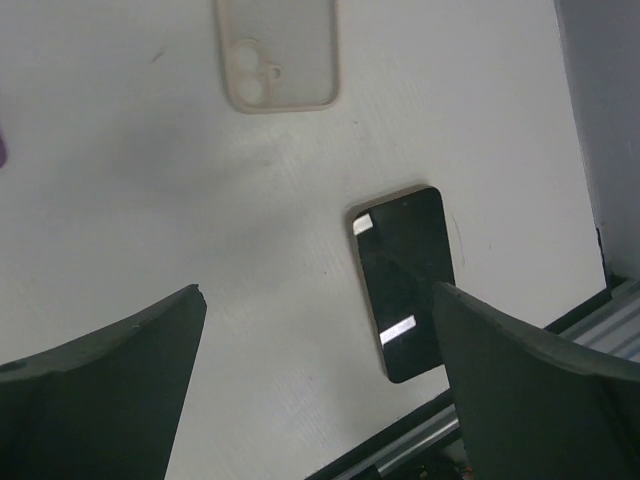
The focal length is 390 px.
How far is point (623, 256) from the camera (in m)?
0.403
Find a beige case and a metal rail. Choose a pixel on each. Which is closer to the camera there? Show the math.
Beige case: pixel (277, 55), depth ≈ 25.1 cm
Metal rail: pixel (600, 310), depth ≈ 40.2 cm
Comparison: 25.1 < 40.2
Closer to the camera: beige case
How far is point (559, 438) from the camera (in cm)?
7.0
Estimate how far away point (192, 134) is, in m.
0.249
